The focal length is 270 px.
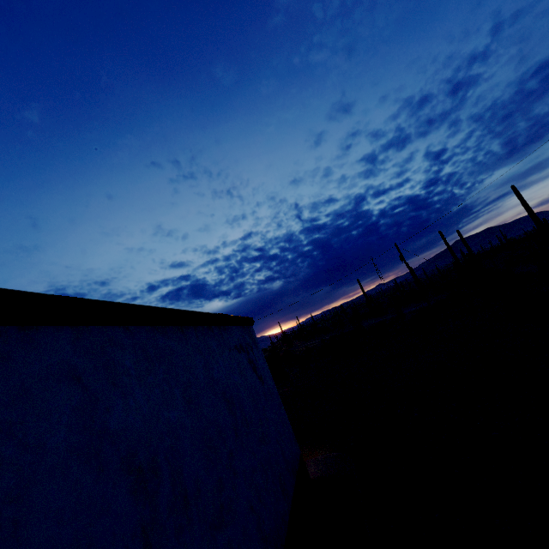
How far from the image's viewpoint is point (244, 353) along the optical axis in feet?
23.3

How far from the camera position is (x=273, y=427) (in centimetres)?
677

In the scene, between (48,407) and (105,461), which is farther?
(105,461)

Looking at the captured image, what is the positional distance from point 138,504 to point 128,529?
0.19m

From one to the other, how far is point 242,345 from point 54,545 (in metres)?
5.48

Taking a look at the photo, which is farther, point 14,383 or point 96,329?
point 96,329

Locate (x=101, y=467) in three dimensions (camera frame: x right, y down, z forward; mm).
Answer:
(-1432, 1595, 2273)

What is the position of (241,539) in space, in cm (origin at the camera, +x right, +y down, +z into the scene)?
(-44, 353, 365)

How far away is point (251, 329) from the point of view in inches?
347

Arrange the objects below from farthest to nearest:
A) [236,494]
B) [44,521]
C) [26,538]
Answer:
1. [236,494]
2. [44,521]
3. [26,538]

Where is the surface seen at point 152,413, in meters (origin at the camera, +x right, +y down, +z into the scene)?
(-1.37, 1.56, 3.08)

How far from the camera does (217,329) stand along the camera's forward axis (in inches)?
237

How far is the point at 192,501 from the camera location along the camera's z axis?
310cm

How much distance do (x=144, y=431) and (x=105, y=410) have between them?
0.55m

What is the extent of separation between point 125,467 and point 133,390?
0.70 metres

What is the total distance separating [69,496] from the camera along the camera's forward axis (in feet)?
6.45

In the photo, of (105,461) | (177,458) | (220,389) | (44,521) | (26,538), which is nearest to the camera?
(26,538)

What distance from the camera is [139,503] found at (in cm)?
246

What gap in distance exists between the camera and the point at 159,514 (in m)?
2.61

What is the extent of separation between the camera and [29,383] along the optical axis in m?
2.03

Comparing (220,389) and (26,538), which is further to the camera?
(220,389)

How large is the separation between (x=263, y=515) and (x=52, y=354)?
4.28m

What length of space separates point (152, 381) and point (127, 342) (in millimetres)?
562
